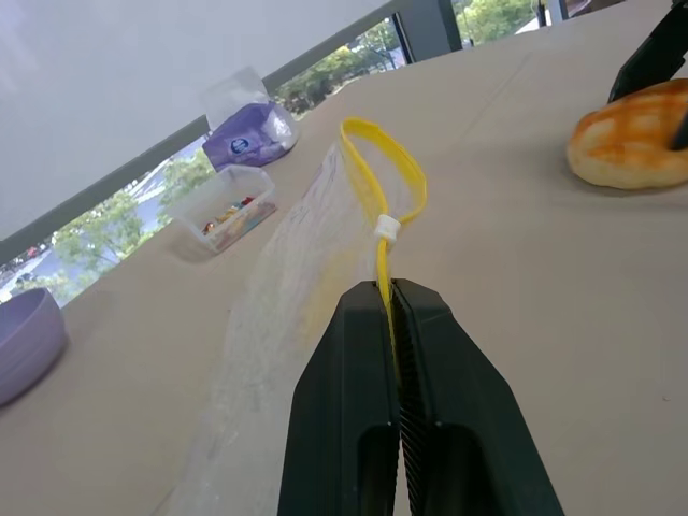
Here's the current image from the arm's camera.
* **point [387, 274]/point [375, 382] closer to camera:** point [375, 382]
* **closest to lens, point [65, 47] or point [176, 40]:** point [65, 47]
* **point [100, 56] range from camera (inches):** 26
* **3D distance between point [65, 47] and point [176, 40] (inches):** 7
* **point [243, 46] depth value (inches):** 33
